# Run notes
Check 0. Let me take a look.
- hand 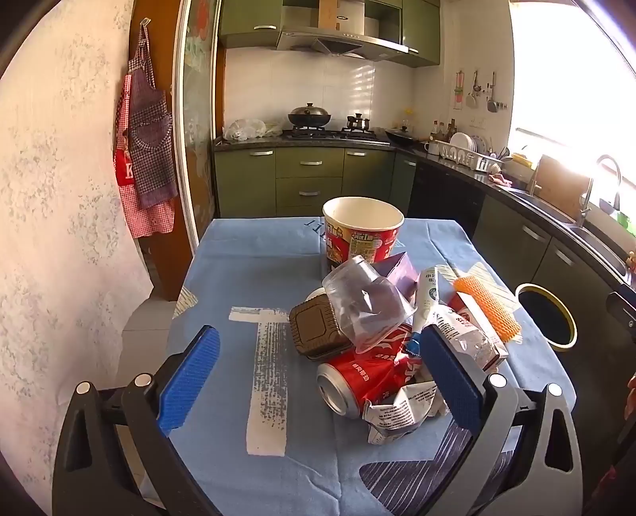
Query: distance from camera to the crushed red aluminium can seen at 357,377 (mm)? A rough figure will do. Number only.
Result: 190
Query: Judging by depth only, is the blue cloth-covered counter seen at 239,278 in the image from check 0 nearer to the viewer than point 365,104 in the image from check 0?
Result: Yes.
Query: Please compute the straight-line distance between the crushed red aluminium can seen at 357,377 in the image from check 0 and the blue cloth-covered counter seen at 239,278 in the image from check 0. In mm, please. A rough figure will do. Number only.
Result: 268
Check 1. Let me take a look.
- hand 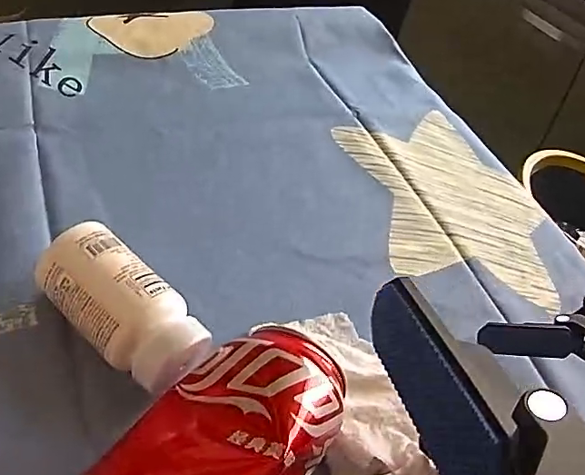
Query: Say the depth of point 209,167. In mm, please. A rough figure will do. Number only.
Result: 381
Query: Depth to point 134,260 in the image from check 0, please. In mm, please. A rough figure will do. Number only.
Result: 868
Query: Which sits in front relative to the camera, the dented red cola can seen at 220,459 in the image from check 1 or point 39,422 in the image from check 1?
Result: dented red cola can seen at 220,459 in the image from check 1
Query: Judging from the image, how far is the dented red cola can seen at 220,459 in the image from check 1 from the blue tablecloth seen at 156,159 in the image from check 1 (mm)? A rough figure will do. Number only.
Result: 239
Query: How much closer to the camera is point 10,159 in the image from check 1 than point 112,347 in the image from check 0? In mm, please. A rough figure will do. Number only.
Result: 312
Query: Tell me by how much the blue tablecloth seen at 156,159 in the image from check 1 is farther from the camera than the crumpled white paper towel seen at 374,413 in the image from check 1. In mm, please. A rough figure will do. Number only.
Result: 108
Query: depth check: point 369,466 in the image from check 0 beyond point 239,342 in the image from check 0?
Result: No.
